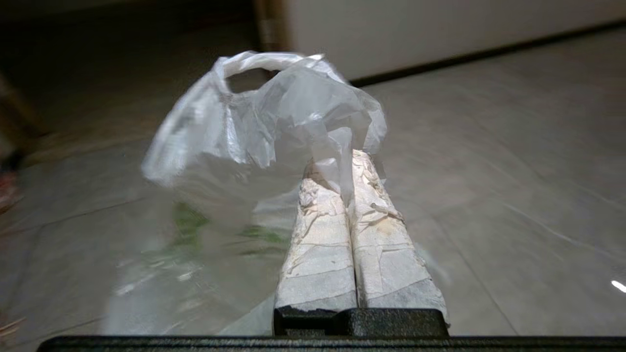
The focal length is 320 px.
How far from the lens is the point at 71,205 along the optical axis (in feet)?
3.660

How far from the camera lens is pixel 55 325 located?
817mm

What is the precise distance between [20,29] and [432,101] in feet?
10.537

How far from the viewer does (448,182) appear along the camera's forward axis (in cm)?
105.6

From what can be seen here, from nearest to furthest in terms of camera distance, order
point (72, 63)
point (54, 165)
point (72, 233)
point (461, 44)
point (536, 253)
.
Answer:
point (536, 253) → point (72, 233) → point (54, 165) → point (461, 44) → point (72, 63)

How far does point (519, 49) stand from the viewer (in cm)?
165.8

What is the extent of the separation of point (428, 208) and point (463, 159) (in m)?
0.278

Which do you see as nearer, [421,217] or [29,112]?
[421,217]

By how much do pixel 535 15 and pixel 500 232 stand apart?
49.93 inches

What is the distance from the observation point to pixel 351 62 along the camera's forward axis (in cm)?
140.8

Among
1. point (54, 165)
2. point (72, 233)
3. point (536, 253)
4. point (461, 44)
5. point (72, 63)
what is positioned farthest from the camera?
point (72, 63)

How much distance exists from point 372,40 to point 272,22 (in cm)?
43.7

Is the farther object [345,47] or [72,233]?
[345,47]

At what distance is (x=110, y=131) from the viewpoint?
4.663 ft

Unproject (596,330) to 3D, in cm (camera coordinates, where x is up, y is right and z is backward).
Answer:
(-33.8, 62.4, -69.2)

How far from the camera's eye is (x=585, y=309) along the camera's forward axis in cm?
74.7

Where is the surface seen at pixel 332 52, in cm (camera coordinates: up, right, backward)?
(53.3, 7.8, -133.9)

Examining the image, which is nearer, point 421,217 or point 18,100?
point 421,217

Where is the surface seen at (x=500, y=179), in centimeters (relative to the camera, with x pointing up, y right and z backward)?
(-0.7, 62.3, -105.0)

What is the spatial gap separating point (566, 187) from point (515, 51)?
987mm

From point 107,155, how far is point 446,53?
1.598 metres

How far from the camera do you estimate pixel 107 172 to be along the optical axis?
122.5 cm

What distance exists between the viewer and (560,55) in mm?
1599
